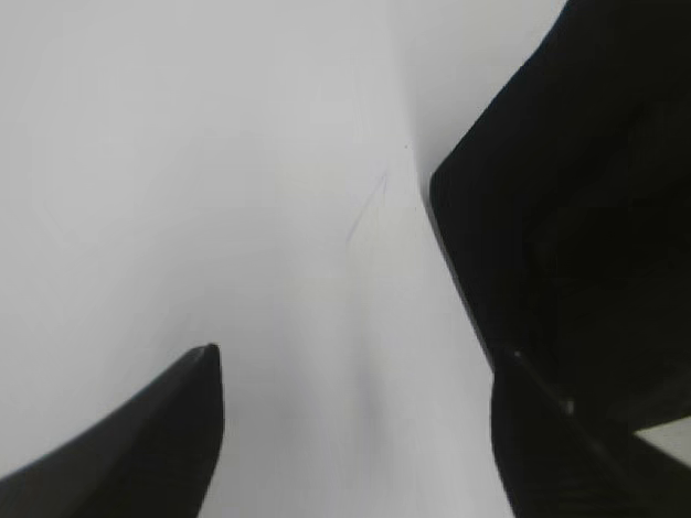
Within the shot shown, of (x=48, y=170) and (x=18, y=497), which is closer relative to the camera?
(x=18, y=497)

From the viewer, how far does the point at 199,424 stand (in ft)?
0.34

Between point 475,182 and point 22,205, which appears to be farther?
point 22,205

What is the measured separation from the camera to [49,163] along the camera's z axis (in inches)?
12.33

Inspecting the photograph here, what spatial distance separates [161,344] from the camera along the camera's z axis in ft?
0.91

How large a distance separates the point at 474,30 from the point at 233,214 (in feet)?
0.68

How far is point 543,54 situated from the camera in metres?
0.19

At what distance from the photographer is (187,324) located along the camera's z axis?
0.924 feet

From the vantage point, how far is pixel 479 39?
1.193 ft

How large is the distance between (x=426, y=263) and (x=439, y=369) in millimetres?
58

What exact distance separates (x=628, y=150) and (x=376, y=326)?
155 mm

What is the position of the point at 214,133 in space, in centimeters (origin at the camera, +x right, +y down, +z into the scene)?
(-7.9, -7.6, 32.6)

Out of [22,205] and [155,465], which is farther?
[22,205]

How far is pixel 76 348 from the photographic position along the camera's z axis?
27.5 cm

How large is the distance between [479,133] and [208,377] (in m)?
0.18

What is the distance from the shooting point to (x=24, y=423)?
0.856ft

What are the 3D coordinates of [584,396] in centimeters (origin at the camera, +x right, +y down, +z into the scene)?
(9.4, 5.4, 21.6)

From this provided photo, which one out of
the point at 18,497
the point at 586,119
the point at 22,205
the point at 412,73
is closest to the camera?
the point at 18,497

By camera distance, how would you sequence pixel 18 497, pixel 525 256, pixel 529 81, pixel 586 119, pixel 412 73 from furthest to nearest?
pixel 412 73, pixel 525 256, pixel 529 81, pixel 586 119, pixel 18 497

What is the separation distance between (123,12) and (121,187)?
0.14 m

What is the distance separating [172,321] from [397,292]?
0.390 ft

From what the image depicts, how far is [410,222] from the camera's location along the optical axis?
1.014ft

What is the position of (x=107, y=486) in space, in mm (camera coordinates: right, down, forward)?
(-30, 29, 70)
